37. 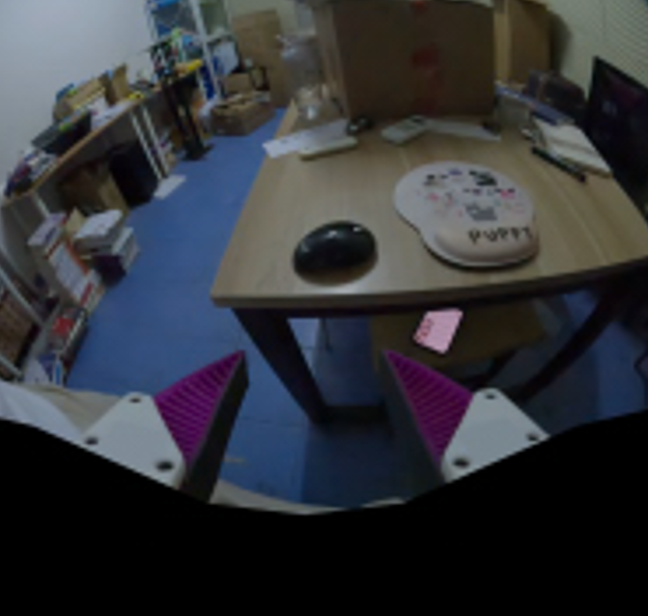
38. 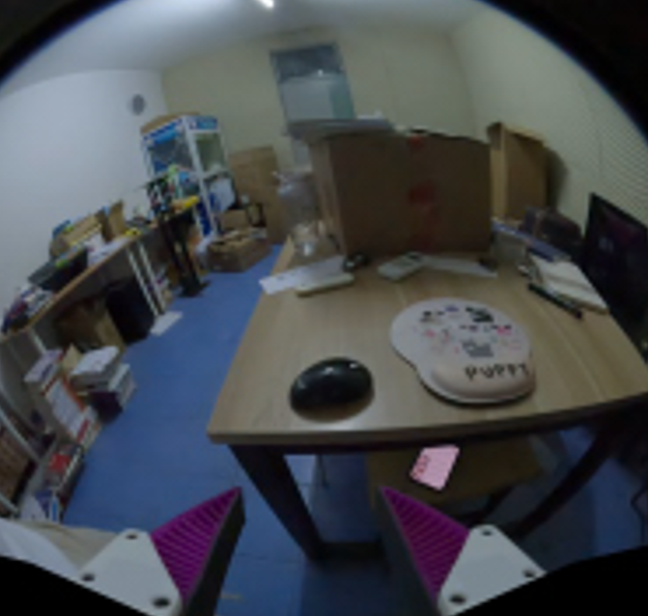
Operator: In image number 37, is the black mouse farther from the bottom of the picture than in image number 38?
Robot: yes
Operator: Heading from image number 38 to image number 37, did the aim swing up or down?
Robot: down
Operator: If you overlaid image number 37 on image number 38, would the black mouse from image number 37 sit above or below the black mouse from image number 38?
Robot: above
